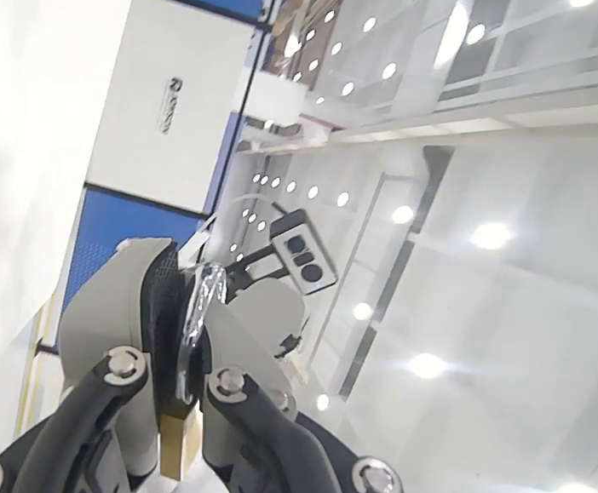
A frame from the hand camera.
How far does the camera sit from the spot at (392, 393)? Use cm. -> Approximately 500.3 cm.
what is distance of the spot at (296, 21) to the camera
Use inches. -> The camera is 250.4 in from the spot at (296, 21).
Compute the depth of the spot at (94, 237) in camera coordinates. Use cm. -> About 288.0 cm.
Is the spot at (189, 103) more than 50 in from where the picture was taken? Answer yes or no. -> Yes.
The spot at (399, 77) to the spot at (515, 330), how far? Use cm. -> I get 327.9 cm.
